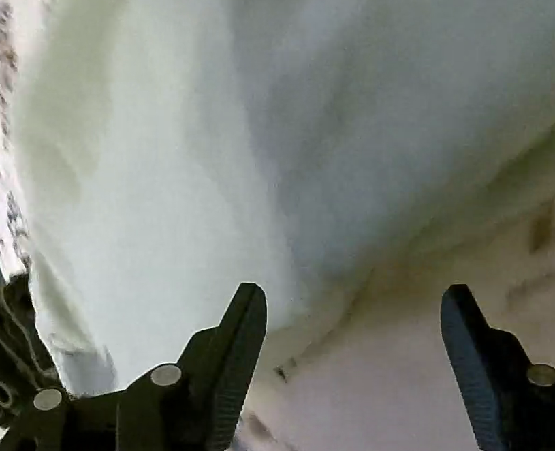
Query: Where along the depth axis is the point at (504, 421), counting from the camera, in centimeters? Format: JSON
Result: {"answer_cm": 6.1}
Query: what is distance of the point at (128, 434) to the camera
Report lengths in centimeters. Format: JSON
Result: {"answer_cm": 6.2}
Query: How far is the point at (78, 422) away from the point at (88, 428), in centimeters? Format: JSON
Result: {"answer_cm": 0.4}
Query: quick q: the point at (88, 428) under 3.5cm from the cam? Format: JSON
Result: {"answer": false}
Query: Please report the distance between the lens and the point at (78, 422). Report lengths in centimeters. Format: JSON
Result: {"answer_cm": 7.3}
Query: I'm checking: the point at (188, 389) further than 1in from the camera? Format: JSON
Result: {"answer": true}
